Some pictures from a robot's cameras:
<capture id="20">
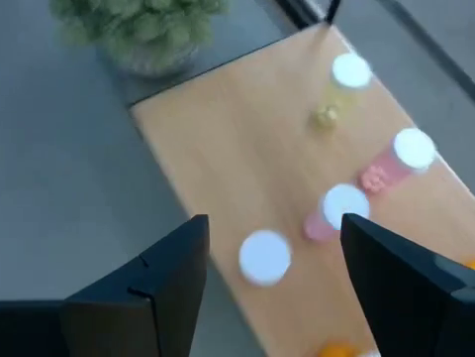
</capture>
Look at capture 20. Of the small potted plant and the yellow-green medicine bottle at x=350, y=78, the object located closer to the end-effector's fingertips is the yellow-green medicine bottle.
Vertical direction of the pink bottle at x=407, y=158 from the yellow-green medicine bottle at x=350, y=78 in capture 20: down
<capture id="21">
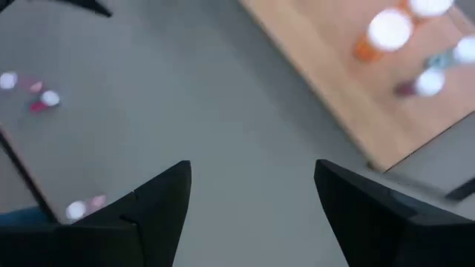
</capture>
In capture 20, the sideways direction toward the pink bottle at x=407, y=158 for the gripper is right.
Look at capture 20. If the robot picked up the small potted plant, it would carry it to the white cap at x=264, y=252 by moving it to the right in the frame.
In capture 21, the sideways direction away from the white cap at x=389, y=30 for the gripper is left.
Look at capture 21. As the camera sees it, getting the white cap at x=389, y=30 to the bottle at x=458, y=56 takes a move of 7.2cm right, 3.0cm down and 0.5cm back.
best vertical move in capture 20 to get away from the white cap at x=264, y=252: up
